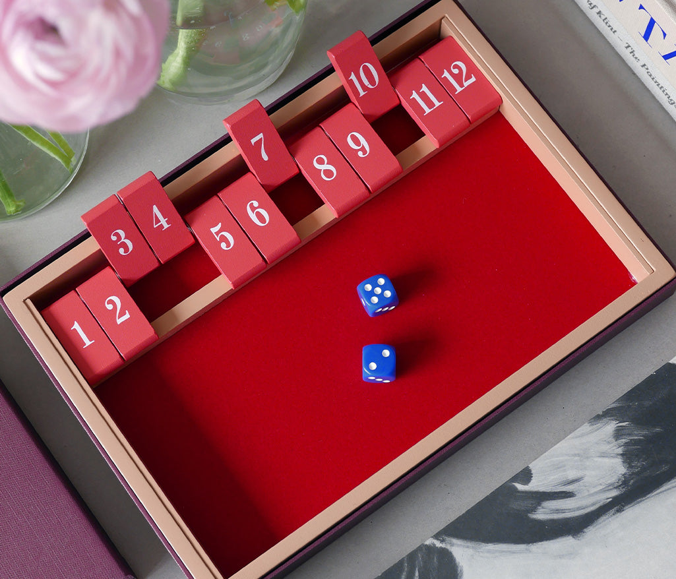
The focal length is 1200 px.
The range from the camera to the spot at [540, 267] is 57.0 centimetres.
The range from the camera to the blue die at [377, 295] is 55.0 centimetres.
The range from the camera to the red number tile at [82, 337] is 54.4 centimetres.
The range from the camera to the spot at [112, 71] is 39.8 centimetres.
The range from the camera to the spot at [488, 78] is 56.9 centimetres.
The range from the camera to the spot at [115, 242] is 54.5 centimetres.
